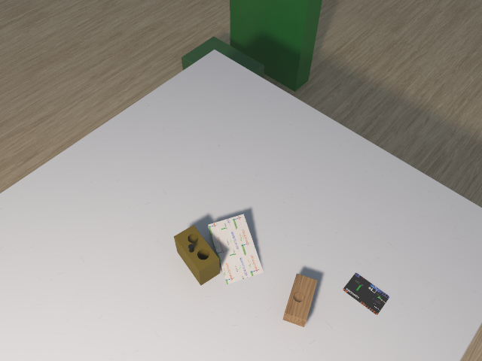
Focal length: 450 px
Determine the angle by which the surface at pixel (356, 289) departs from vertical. 90°
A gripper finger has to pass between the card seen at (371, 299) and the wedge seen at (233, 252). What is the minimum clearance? 175 mm
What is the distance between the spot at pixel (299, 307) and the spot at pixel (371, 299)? 169 mm
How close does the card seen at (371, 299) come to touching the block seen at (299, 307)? 60 mm
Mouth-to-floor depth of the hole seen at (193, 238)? 11 mm
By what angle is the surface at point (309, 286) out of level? 0°
